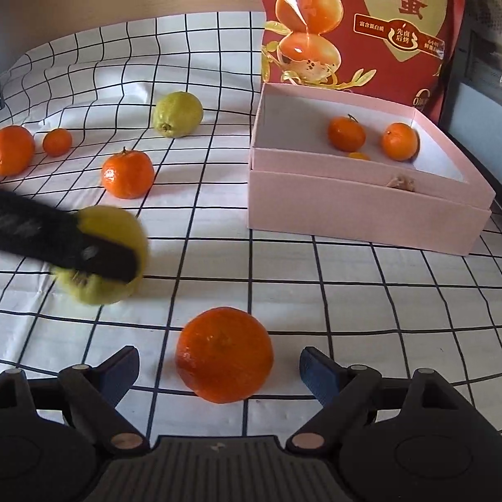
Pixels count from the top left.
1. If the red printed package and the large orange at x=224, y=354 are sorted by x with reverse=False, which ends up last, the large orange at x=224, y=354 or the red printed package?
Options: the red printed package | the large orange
the red printed package
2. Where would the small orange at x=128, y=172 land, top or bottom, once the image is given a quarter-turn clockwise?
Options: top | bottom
top
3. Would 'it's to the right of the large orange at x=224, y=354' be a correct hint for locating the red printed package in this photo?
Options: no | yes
yes
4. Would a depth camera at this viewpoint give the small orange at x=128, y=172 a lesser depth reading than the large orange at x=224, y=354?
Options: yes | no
no
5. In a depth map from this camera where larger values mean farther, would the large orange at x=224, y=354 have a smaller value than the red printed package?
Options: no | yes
yes
